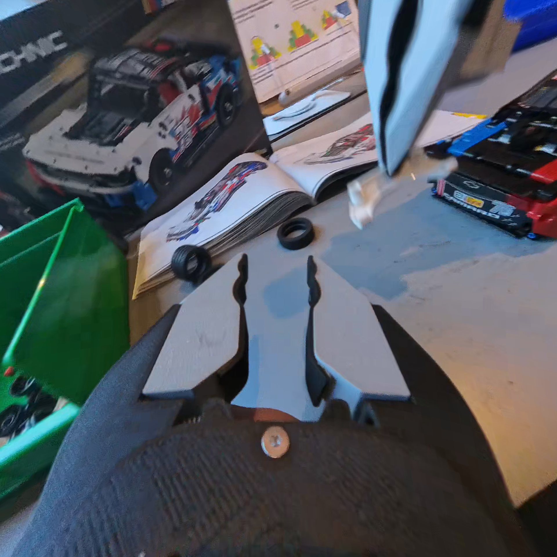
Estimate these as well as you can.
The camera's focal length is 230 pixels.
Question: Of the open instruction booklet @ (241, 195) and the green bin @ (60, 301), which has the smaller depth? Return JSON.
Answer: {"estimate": "green bin"}

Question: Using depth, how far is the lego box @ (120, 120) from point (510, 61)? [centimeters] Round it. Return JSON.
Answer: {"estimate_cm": 65}

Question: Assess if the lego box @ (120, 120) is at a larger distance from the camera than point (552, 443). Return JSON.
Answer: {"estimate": true}

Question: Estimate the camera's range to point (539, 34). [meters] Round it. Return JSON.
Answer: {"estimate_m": 0.40}

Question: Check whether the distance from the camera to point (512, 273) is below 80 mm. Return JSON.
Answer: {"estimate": false}

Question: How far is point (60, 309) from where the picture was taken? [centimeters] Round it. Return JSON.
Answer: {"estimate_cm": 18}

